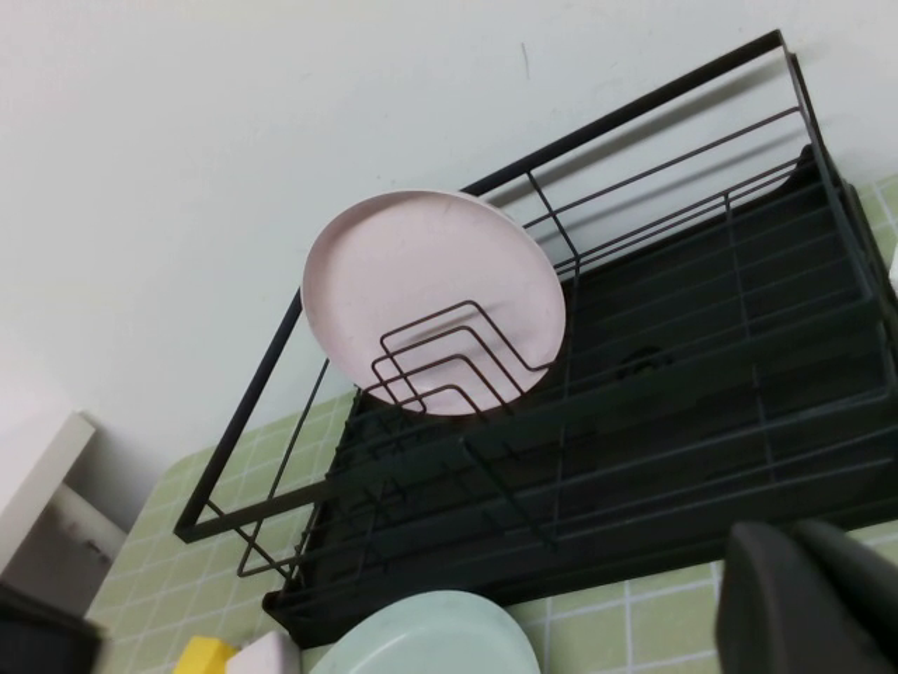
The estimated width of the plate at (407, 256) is 19.2 cm.
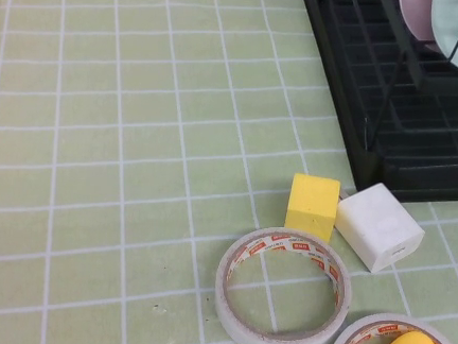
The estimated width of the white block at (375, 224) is 4.9 cm.
